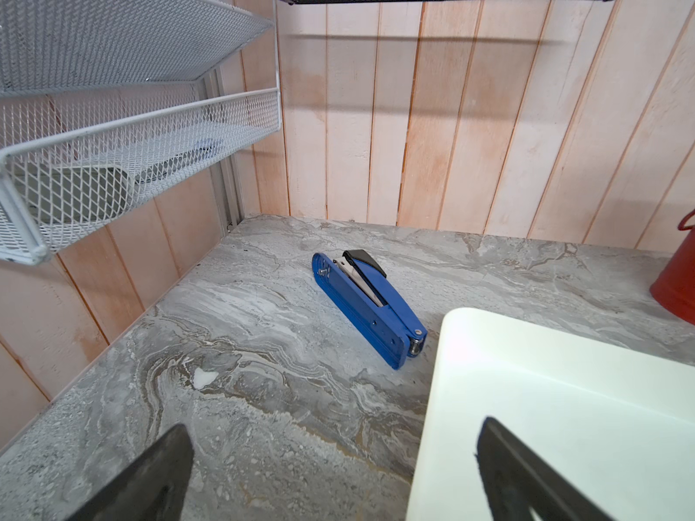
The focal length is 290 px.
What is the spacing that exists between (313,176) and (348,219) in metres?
0.087

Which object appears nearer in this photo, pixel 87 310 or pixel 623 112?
pixel 87 310

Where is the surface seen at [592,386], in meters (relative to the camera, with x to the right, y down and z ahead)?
(0.184, 0.089, 0.227)

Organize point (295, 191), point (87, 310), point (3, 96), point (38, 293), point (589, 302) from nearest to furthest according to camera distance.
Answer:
point (3, 96)
point (38, 293)
point (87, 310)
point (589, 302)
point (295, 191)

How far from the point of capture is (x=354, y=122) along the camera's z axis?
1.414ft

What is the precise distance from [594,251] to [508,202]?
12.2 centimetres

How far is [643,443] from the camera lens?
0.198 m

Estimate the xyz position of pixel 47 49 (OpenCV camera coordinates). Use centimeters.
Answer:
(-21.2, -14.0, 19.9)

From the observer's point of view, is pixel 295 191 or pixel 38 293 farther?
pixel 295 191

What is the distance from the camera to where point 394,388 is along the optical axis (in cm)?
22.9

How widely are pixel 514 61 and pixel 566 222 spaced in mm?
222

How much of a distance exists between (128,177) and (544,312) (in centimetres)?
37.8

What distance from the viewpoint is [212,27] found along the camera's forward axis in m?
0.269

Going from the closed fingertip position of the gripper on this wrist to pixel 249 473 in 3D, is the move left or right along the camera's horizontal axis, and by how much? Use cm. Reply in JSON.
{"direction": "left", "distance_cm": 5.8}

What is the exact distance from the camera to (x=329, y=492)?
6.82 inches

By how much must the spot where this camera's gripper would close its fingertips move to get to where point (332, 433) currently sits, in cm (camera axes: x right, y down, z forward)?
(-0.7, 6.0, 10.7)

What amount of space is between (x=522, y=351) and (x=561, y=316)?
0.103 meters

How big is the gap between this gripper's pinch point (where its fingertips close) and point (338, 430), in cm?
12.4

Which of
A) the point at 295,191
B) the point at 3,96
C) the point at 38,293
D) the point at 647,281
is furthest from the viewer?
the point at 295,191

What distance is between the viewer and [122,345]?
0.259 m

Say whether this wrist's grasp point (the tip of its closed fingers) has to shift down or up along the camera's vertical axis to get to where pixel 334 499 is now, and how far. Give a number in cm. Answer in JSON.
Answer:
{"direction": "down", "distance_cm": 8.1}

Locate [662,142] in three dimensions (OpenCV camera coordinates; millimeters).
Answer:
(388, -137, 382)

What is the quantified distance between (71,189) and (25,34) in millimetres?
127

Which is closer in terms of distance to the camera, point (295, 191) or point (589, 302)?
point (589, 302)

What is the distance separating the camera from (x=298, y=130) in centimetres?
44.9

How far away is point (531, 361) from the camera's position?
0.238 m

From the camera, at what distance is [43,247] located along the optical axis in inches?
5.05
